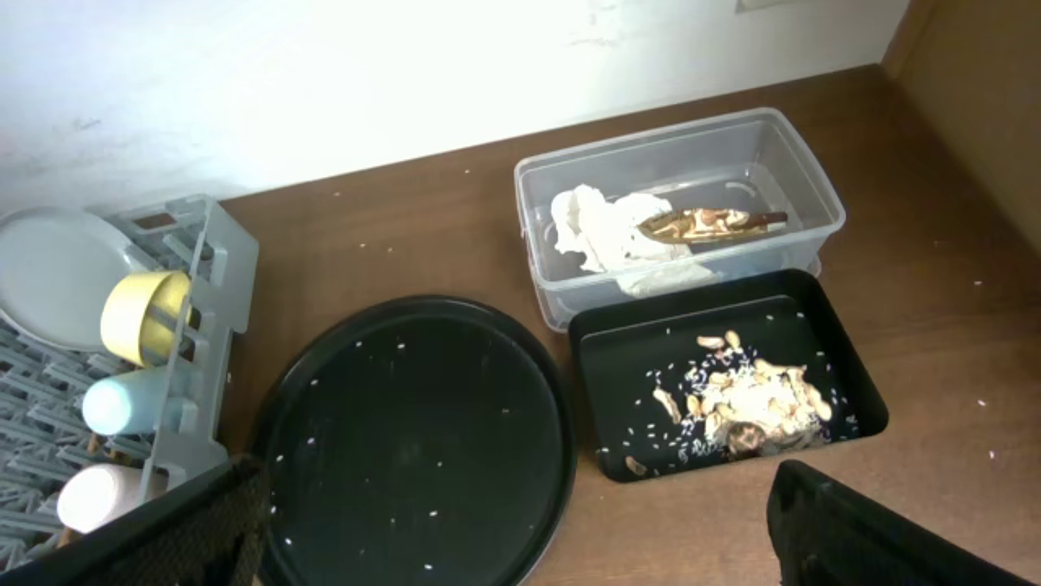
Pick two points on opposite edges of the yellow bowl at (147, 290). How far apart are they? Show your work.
Actual span ≈ 9.9 cm
Opposite edges: (128, 360), (153, 273)
Span in pixels = √((153 - 128)² + (360 - 273)²) = 91 px
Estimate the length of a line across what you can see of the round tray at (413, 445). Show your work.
Actual span ≈ 35.4 cm
Opposite edges: (256, 441), (573, 441)
Span in pixels = 573 - 256 = 317 px
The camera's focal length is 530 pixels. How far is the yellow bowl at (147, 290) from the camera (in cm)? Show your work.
Depth = focal length × actual span / span in pixels = 530 × 9.9 / 91 = 57.7 cm
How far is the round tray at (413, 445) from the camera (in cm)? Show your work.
Depth = focal length × actual span / span in pixels = 530 × 35.4 / 317 = 59.2 cm
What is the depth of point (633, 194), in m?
0.674
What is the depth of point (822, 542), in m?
0.079
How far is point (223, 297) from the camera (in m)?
0.659
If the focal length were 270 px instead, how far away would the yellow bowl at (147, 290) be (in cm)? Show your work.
Depth = focal length × actual span / span in pixels = 270 × 9.9 / 91 = 29.4 cm
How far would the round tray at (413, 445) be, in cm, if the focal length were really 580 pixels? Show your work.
Depth = focal length × actual span / span in pixels = 580 × 35.4 / 317 = 64.8 cm
